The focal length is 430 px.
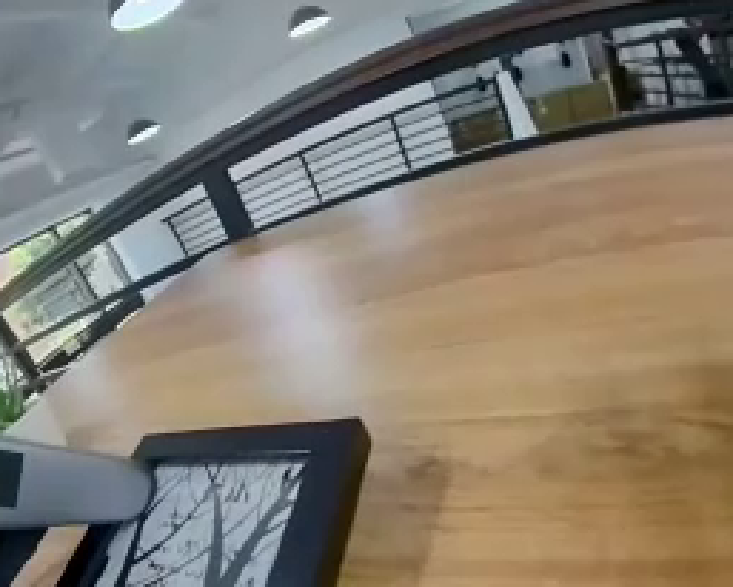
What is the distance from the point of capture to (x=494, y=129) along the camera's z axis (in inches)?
209.27

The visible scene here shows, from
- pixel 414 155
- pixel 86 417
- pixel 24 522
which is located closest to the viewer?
pixel 24 522

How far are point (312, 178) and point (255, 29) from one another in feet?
6.38

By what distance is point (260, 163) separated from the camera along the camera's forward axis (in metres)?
5.99

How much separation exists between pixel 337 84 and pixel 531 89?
528.2 cm

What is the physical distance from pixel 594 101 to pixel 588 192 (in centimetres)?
565.4

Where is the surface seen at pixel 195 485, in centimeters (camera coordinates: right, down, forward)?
(-6.1, 6.9, 13.6)

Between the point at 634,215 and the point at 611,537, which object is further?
the point at 634,215

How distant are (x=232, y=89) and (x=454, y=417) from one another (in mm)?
6327

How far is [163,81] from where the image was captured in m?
5.32

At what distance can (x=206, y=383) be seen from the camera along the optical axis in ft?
0.97

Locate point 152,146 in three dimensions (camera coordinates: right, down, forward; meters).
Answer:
(-3.037, -2.334, 6.023)

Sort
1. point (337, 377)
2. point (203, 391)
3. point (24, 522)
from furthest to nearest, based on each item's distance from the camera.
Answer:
point (203, 391) > point (337, 377) > point (24, 522)

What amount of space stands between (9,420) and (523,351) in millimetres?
349

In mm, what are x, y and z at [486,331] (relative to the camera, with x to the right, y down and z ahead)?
(65, 19, 238)

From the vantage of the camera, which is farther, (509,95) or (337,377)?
(509,95)

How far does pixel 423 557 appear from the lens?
0.12m

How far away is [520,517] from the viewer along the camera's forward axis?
125 millimetres

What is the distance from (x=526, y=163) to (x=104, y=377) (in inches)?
23.63

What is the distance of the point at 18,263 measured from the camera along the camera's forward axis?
172.83 inches

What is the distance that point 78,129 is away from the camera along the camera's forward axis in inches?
183.22

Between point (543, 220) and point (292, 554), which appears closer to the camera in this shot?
point (292, 554)

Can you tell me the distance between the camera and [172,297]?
24.89 inches
